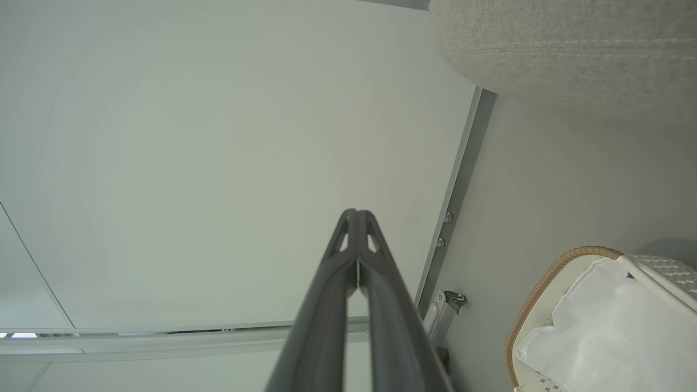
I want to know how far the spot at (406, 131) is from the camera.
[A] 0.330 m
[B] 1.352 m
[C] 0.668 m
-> [C] 0.668 m
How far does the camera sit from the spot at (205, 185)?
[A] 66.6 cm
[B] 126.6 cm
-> [A] 66.6 cm
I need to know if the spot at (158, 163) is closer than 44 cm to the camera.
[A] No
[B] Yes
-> [A] No
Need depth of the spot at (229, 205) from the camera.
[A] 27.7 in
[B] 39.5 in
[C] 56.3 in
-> [A] 27.7 in
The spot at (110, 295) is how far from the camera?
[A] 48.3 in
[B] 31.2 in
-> [B] 31.2 in
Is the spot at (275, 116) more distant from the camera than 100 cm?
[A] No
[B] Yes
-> [A] No
